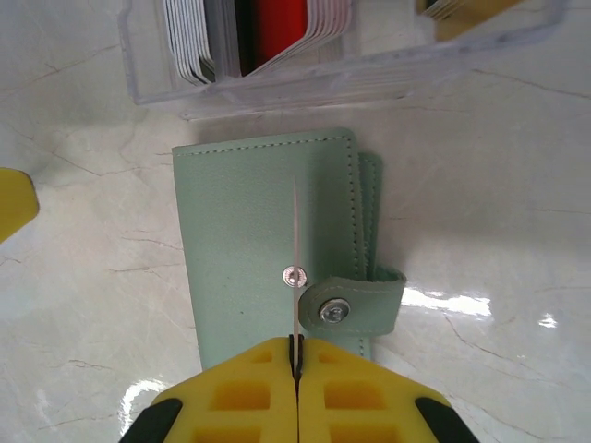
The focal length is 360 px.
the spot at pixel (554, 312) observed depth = 123mm
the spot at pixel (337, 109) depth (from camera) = 130mm
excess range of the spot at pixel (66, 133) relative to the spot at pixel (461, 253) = 46mm
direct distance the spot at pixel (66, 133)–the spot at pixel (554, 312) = 219mm
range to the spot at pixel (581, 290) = 119mm
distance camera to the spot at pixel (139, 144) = 162mm
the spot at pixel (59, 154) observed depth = 180mm
